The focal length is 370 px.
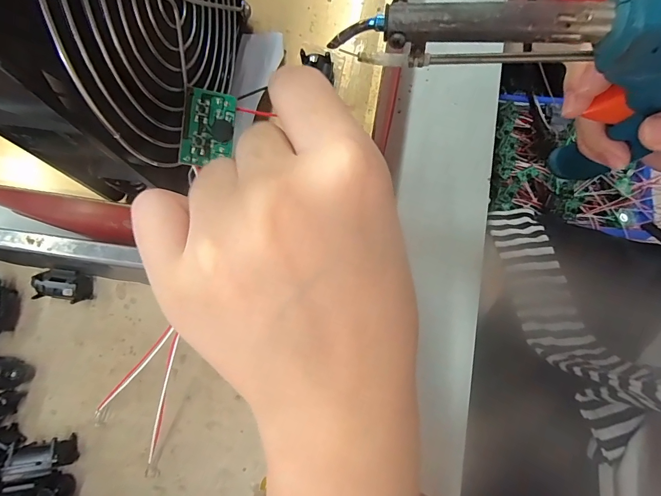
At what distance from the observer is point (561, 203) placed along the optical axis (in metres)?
0.354

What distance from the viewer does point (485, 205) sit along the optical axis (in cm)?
23.3

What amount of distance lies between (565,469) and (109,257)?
0.426 metres

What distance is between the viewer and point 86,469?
0.668 ft

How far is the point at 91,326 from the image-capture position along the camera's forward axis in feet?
0.736

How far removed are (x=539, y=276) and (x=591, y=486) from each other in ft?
0.636

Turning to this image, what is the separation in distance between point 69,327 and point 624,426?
0.399m

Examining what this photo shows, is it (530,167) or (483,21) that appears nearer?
(483,21)

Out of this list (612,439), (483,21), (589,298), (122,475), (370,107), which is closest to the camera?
(483,21)

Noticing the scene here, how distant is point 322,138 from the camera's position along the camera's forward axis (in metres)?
0.093

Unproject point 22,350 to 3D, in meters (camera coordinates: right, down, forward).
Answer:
(-0.187, 0.062, 0.222)

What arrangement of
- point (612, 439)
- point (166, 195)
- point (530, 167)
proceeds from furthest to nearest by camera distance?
point (530, 167) → point (612, 439) → point (166, 195)

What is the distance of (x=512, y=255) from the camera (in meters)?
0.360

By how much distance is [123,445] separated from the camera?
0.205 metres

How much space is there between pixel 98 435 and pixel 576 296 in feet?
1.253

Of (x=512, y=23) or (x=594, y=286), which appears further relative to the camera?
(x=594, y=286)

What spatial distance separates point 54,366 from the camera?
219mm

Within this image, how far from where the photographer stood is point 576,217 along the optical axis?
35.0 centimetres

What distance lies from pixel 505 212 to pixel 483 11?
0.272 meters

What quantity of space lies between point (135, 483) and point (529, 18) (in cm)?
28.4

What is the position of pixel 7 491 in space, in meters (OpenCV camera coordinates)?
(-0.165, 0.124, 0.188)

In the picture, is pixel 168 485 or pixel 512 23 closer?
pixel 512 23

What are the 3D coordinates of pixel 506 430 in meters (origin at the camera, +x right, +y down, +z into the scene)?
(0.180, 0.186, 0.374)
